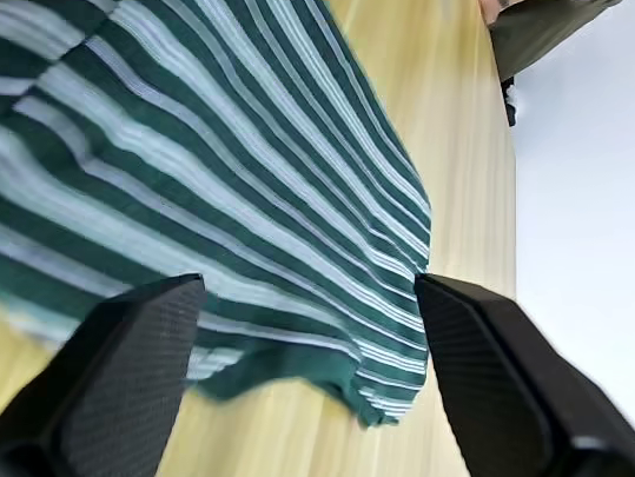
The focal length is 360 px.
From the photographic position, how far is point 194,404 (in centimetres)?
14.7

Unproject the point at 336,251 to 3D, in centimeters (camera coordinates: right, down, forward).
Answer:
(1.2, 0.9, 23.6)

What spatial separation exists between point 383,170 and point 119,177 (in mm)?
215

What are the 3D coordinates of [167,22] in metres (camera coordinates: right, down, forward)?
(-0.061, -0.088, 0.148)

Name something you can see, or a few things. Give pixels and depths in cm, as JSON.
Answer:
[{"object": "striped cloth", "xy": [170, 145], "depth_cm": 14.6}]

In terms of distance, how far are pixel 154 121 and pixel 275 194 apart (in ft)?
0.233

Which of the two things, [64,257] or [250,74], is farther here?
[250,74]

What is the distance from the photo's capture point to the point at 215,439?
0.498 ft

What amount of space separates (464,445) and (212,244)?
0.408 feet

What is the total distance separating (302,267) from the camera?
20.8 centimetres

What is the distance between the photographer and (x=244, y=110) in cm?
18.2

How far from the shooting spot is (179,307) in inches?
3.33

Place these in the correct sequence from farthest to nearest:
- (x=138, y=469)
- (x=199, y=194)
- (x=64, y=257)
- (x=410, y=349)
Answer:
(x=410, y=349) > (x=199, y=194) > (x=64, y=257) > (x=138, y=469)

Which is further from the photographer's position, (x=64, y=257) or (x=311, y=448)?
(x=311, y=448)

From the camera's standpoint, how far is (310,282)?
0.697 feet

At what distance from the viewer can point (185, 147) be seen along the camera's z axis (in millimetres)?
151

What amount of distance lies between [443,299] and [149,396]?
0.067m

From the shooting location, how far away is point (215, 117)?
165 millimetres
